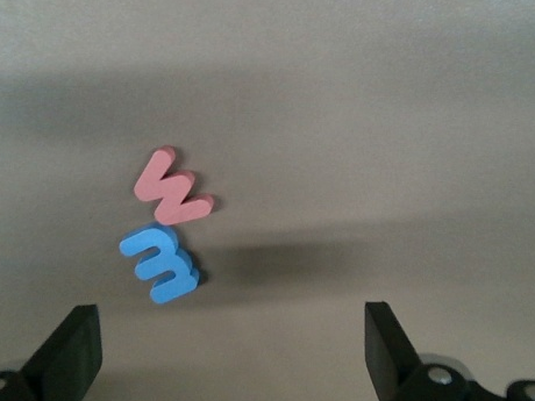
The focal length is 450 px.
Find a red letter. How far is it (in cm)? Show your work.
Position in the image: (172, 187)
Endpoints: (147, 163), (193, 219)
Apparent span = √((193 − 147)² + (219 − 163)²) = 72 px
Actual span ≈ 3.2 cm
Depth = focal length × actual span ÷ apparent span = 450 × 3.2 ÷ 72 = 20.0 cm
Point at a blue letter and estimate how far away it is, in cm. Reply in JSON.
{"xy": [158, 263], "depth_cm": 20.6}
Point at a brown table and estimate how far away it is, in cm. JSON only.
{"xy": [412, 38], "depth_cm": 18.4}
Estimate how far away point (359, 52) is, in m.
0.186
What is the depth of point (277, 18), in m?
0.183
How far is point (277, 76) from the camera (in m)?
0.189
